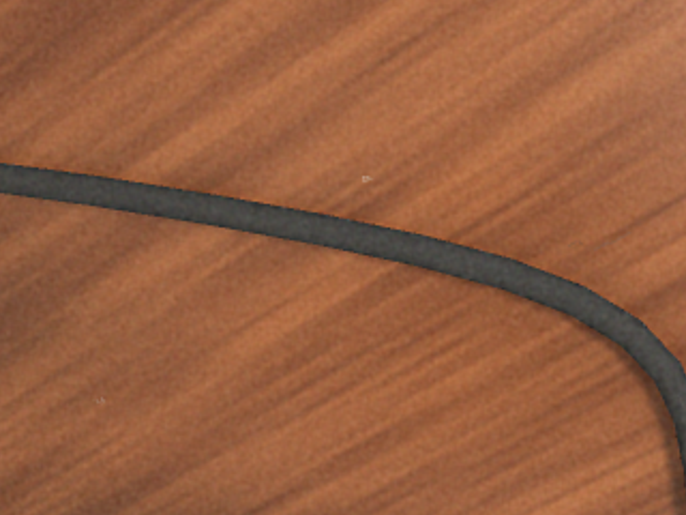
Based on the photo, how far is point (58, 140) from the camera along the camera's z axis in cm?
15.7

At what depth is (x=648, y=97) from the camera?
0.128 metres

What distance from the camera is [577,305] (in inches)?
5.15

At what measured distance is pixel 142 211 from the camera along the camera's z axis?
150 millimetres

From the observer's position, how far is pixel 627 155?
130mm

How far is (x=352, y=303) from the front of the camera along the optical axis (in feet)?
0.481

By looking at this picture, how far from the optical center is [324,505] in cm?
15.4
